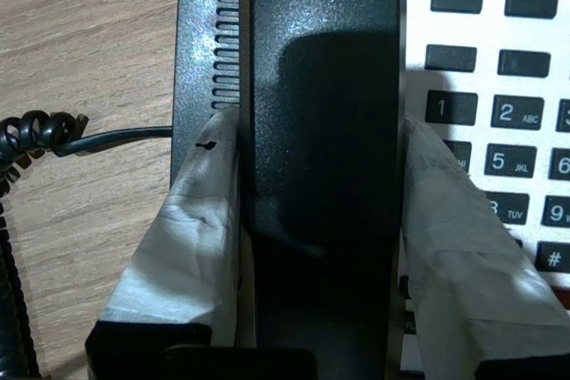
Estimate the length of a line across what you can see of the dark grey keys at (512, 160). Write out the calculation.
Real span ≈ 1.5 cm
Edge pixels: (485, 159), (535, 162)
Apparent span = sqrt((535 - 485)^2 + (162 - 159)^2) = 50 px
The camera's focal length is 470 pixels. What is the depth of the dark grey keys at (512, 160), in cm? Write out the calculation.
Depth = focal length * real span / apparent span = 470 * 1.5 / 50 = 14.1 cm
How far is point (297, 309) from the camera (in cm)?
11.9
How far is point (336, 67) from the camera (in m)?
0.112
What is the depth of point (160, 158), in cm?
19.0
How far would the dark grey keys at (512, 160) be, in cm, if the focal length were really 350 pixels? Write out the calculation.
Depth = focal length * real span / apparent span = 350 * 1.5 / 50 = 10.5 cm
